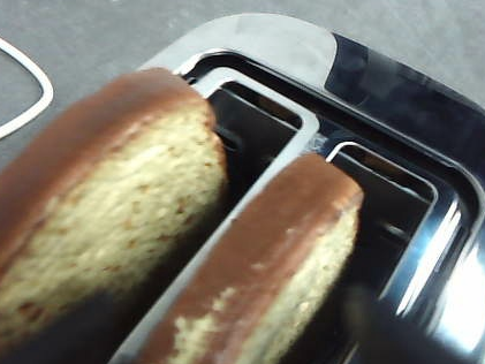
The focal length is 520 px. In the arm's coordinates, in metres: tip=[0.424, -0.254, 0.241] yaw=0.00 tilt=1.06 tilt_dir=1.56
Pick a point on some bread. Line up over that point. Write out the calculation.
Bread: at (259, 303)
Going straight down, the gripper lands at: (236, 301)
Error right in the image ≈ 0.005 m
Error up in the image ≈ -0.008 m
Image right, in the arm's axes = (cos(yaw), sin(yaw)) = (cos(0.00), sin(0.00)) = (1.000, 0.000)
Image up, in the arm's axes = (-sin(yaw), cos(yaw)) = (0.000, 1.000)
Move = error right * image right + error up * image up = 0.005 * (1.000, 0.000) + (-0.008) * (0.000, 1.000) = (0.005, -0.008) m
New position = tip + move = (0.424, -0.254) + (0.005, -0.008) = (0.429, -0.262) m
Length of the move = sqrt(0.005^2 + (-0.008)^2) = 0.009 m
Lined up to begin with (within 0.02 m)? 0.009 < 0.02, so yes
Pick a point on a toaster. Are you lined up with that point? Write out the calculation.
Toaster: at (431, 129)
Going straight down, the gripper lands at: (236, 301)
Error right in the image ≈ 0.075 m
Error up in the image ≈ 0.084 m
Image right, in the arm's axes = (cos(yaw), sin(yaw)) = (cos(0.00), sin(0.00)) = (1.000, 0.000)
Image up, in the arm's axes = (-sin(yaw), cos(yaw)) = (0.000, 1.000)
Move = error right * image right + error up * image up = 0.075 * (1.000, 0.000) + 0.084 * (0.000, 1.000) = (0.075, 0.084) m
New position = tip + move = (0.424, -0.254) + (0.075, 0.084) = (0.499, -0.170) m
Length of the move = sqrt(0.075^2 + 0.084^2) = 0.113 m
Lined up (within 0.02 m)? 0.113 >= 0.02, so no
